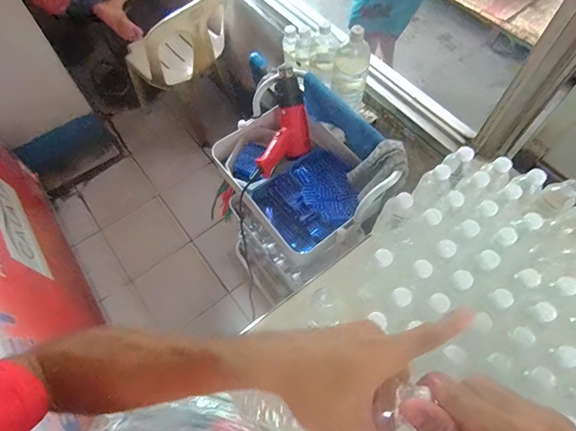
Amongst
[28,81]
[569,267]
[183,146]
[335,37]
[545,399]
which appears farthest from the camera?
[183,146]

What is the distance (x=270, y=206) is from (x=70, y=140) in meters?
1.291

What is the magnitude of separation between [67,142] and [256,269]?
3.509 feet

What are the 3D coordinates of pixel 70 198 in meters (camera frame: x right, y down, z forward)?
(-1.018, -0.080, 1.742)

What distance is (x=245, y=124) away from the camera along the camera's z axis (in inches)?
40.41

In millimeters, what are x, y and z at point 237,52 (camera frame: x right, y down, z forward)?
(-219, -706, 1616)

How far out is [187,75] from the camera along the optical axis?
1.585m

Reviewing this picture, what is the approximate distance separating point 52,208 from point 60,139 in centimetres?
32.0

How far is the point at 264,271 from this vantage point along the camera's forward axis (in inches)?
63.51

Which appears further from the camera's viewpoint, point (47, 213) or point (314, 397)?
point (47, 213)

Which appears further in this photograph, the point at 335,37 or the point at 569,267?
the point at 335,37

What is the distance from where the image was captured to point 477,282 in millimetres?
621

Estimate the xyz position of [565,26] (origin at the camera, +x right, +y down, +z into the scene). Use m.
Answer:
(0.454, -0.310, 0.609)

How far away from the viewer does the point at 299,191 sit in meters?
0.950

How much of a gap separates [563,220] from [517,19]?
7.208 ft

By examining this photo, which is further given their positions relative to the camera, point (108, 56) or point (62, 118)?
point (108, 56)

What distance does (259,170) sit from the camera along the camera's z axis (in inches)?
37.03

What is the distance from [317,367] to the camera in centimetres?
26.9

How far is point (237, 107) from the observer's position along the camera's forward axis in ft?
5.844

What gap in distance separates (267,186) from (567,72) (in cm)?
66.2

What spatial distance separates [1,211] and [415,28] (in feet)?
8.194

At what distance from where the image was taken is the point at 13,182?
1.546m

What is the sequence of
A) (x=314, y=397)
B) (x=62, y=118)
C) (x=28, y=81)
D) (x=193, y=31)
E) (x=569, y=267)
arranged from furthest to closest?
(x=62, y=118) → (x=28, y=81) → (x=193, y=31) → (x=569, y=267) → (x=314, y=397)
